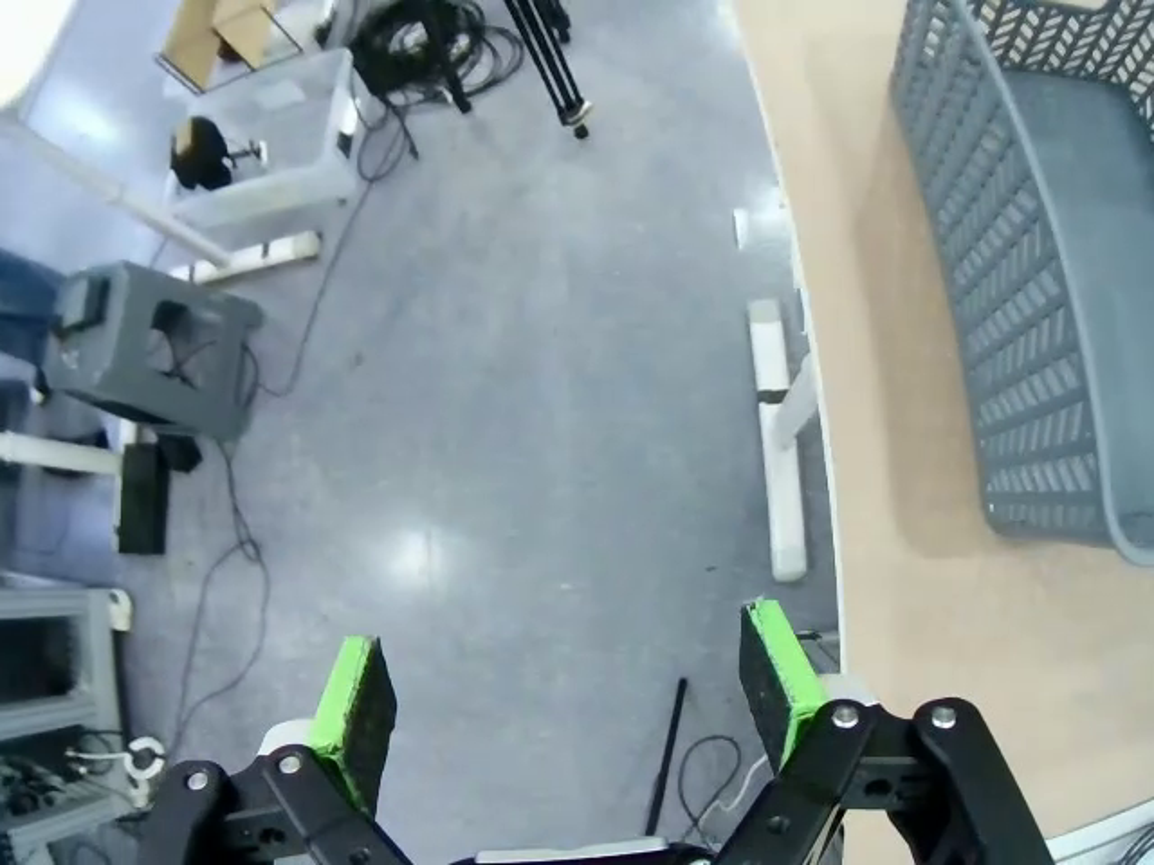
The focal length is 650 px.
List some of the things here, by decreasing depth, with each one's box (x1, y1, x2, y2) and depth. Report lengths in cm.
- clear plastic bin: [166, 49, 362, 229]; 149.4 cm
- black cable: [350, 0, 525, 110]; 141.5 cm
- black cable: [350, 67, 420, 184]; 141.4 cm
- black cable: [168, 442, 272, 759]; 134.0 cm
- gray storage cart: [0, 589, 133, 863]; 122.6 cm
- gray plastic step stool: [45, 261, 263, 442]; 104.4 cm
- black tripod: [420, 0, 591, 139]; 102.5 cm
- gray plastic basket: [891, 0, 1154, 566]; 29.6 cm

